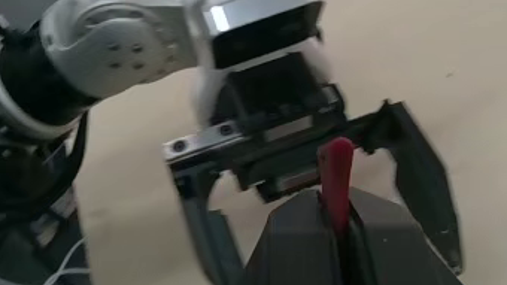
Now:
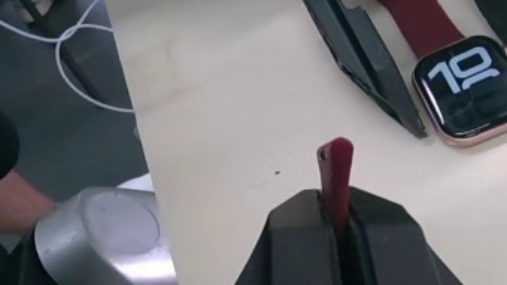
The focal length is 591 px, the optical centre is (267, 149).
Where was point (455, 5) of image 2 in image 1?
out of view
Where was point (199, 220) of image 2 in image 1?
out of view
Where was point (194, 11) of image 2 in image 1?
out of view
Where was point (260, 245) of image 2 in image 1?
on the gripper
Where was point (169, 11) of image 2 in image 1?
out of view
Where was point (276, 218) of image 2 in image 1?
on the gripper
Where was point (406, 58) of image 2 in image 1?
out of view
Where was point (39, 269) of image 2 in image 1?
out of view
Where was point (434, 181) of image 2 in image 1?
out of view
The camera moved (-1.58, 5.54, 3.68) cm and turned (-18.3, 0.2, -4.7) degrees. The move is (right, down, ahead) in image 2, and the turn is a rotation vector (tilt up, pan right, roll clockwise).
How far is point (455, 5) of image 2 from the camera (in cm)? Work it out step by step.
Same point in image 1: out of view, so can't triangulate
Depth by eye ≈ 23.5 cm
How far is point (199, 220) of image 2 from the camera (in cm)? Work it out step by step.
Same point in image 1: out of view, so can't triangulate
Depth by eye ≈ 22.6 cm
